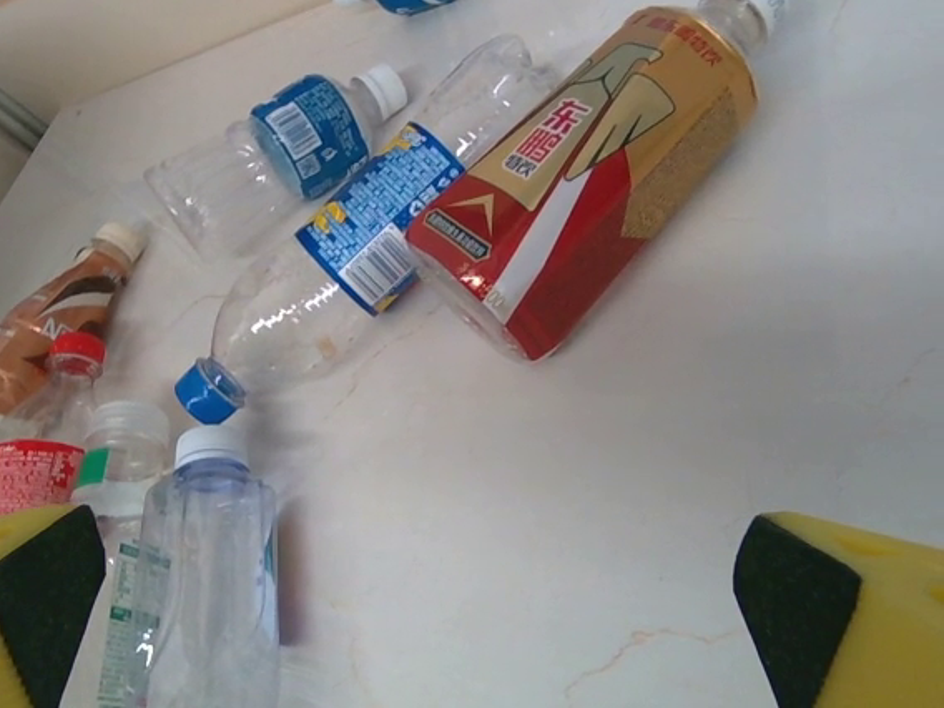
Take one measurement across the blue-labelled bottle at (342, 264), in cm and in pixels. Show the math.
True size ~ 22.8 cm
Endpoints: (192, 415), (539, 68)
Apparent size = sqrt((539 - 192)**2 + (415 - 68)**2) = 491 px
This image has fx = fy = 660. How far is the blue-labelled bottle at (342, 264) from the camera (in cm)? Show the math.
Depth = focal length * true size / apparent size = 660 * 22.8 / 491 = 30.6 cm
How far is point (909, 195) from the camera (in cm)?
23.1
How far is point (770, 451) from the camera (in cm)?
21.3
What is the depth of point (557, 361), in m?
0.268
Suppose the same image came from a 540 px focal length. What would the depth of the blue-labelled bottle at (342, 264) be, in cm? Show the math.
Depth = focal length * true size / apparent size = 540 * 22.8 / 491 = 25.1 cm
